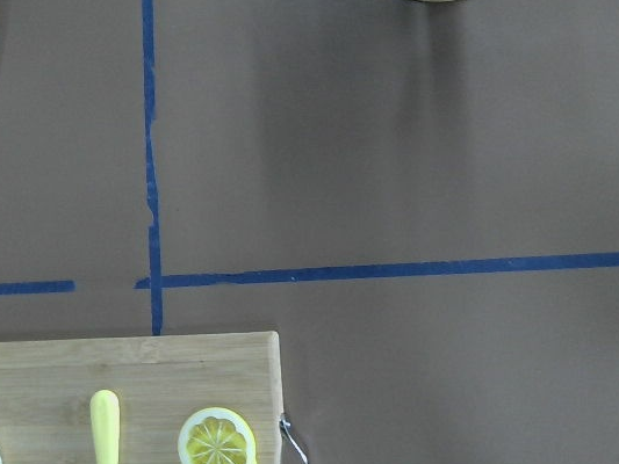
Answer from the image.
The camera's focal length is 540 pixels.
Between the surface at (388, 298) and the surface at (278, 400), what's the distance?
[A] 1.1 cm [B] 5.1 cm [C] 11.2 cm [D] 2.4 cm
C

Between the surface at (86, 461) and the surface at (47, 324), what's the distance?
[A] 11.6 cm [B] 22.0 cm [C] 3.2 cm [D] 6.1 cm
A

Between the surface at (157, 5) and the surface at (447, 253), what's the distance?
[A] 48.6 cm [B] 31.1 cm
B

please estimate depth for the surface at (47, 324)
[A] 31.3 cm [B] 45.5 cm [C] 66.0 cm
B

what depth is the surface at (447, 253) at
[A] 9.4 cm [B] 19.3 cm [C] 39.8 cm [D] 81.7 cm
C

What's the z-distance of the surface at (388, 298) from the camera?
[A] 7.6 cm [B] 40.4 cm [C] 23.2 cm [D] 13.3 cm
B

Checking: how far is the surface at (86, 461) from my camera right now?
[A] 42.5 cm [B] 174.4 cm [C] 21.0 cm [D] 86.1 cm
A

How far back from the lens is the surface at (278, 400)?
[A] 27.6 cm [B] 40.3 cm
B

